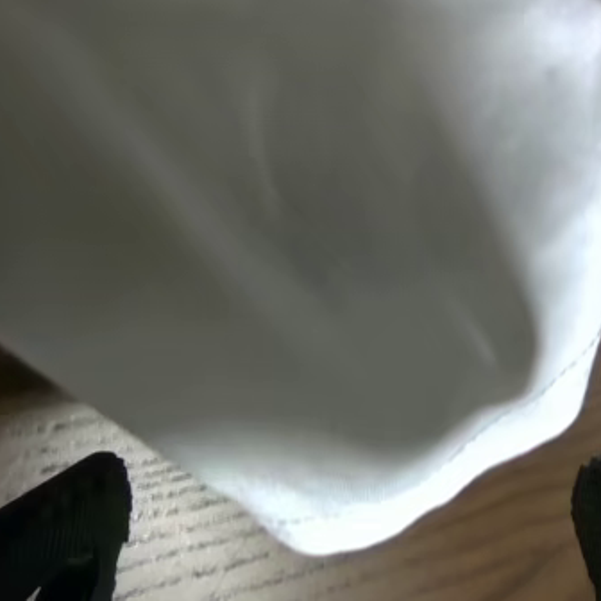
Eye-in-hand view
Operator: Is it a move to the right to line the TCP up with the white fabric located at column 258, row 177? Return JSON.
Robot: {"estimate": false}
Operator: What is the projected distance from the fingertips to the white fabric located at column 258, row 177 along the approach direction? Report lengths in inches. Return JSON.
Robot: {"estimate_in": 1.4}
